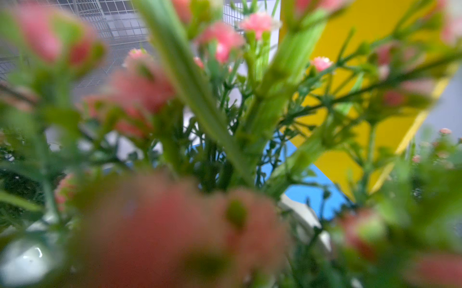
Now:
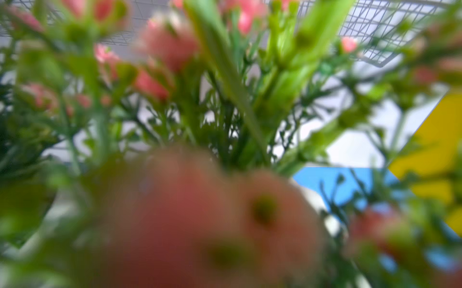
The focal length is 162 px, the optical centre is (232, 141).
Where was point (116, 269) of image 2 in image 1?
on the gripper
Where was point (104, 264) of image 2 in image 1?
on the gripper
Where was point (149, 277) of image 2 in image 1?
on the gripper
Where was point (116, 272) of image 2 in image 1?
on the gripper
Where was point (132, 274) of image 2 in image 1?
on the gripper
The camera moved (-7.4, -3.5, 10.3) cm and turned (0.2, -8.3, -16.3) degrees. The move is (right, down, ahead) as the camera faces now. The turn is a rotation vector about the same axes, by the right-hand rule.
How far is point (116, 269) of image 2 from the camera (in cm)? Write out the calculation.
Match in image 1: it moves with the camera, so can't triangulate
Depth by eye ~ 4.9 cm
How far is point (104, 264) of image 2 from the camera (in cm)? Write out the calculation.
Match in image 1: it moves with the camera, so can't triangulate
Depth by eye ~ 5.1 cm
